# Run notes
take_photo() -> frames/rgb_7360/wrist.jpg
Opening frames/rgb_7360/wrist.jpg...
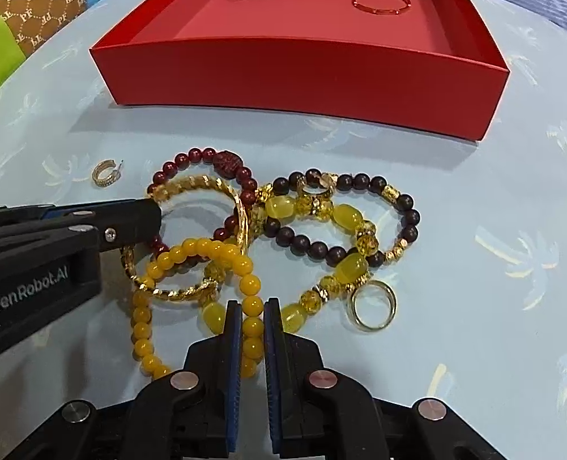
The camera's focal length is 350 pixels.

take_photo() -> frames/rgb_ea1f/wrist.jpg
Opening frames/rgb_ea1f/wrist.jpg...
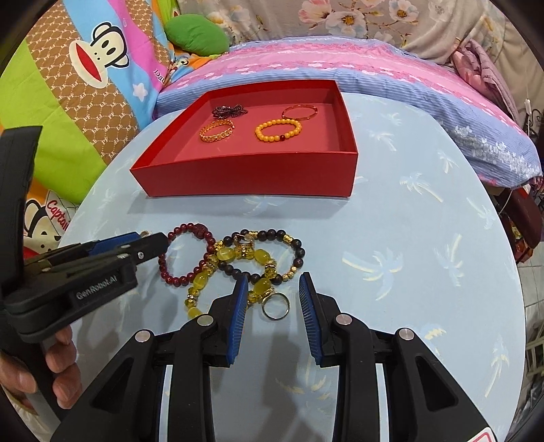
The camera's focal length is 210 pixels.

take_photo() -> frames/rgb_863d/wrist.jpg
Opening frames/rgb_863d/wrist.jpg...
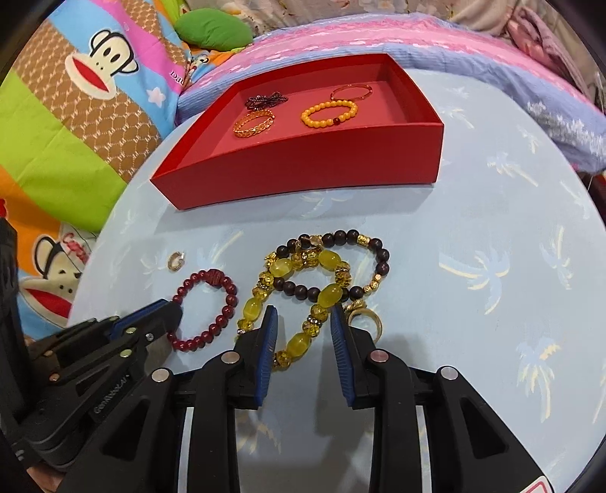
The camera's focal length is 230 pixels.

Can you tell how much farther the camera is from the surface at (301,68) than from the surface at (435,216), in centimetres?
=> Measured from the camera, the surface at (301,68) sits behind the surface at (435,216) by 12.7 cm.
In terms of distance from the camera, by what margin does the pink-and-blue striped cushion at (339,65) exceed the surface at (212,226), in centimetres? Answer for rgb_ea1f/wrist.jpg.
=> From the viewpoint, the pink-and-blue striped cushion at (339,65) is farther than the surface at (212,226) by approximately 20.2 cm.
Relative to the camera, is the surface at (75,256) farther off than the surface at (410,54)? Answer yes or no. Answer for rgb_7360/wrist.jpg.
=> no
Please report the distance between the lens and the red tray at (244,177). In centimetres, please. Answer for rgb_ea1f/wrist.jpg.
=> Seen from the camera, the red tray at (244,177) lies at a depth of 18.8 cm.
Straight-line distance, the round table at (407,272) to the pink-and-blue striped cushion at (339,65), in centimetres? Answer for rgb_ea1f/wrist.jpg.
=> From the round table at (407,272) to the pink-and-blue striped cushion at (339,65) it is 52.5 cm.
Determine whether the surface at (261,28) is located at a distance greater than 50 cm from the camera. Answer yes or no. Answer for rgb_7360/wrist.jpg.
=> no
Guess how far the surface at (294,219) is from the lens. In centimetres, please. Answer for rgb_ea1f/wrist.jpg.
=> The estimated depth of the surface at (294,219) from the camera is 18.7 cm.
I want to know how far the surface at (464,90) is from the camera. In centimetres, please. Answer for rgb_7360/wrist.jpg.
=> In camera coordinates, the surface at (464,90) has a depth of 15.0 cm.
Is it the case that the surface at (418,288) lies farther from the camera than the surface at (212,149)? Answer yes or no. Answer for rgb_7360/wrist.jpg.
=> no
